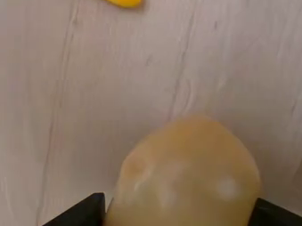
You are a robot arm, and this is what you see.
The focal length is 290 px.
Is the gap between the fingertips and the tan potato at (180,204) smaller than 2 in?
yes

